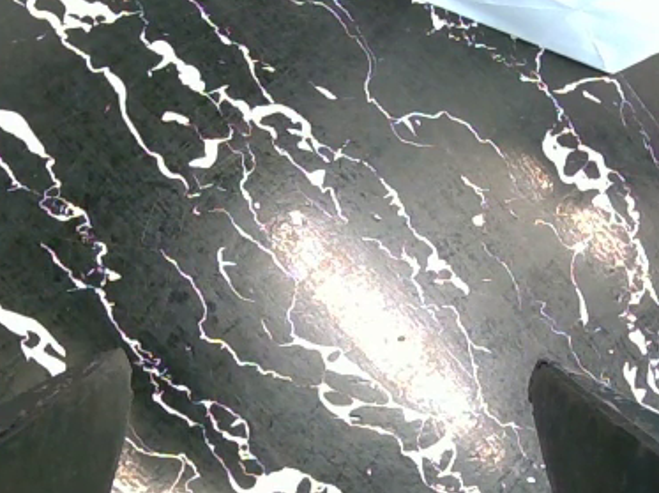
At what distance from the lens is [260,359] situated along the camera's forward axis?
1.015 ft

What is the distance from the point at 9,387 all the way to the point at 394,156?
0.649 ft

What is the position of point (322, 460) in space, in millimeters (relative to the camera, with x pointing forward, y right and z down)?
(314, -3, 99)

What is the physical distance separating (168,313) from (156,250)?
1.11 inches

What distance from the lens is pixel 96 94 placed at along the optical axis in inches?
11.77

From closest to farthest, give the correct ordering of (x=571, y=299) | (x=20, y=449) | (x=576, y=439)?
(x=20, y=449)
(x=576, y=439)
(x=571, y=299)

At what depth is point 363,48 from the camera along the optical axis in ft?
1.08

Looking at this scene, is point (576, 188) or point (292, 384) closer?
point (292, 384)

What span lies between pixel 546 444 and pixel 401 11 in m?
0.25

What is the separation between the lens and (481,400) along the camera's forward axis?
0.33m

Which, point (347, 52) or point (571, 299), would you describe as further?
point (571, 299)

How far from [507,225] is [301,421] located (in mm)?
139

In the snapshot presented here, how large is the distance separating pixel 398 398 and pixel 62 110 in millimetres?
197

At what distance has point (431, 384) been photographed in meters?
0.33

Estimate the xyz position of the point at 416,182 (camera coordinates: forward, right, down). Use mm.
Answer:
(332, 42, -30)

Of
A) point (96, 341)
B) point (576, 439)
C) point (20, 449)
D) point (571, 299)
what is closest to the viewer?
point (20, 449)

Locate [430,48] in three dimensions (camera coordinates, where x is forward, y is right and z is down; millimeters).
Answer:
(337, 49, -95)

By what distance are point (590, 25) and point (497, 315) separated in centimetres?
14.0

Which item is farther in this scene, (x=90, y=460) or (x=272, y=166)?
(x=272, y=166)

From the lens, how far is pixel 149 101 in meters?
0.30

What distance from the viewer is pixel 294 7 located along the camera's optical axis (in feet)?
1.06

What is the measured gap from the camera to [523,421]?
339 mm

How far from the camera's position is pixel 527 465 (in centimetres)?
33.8
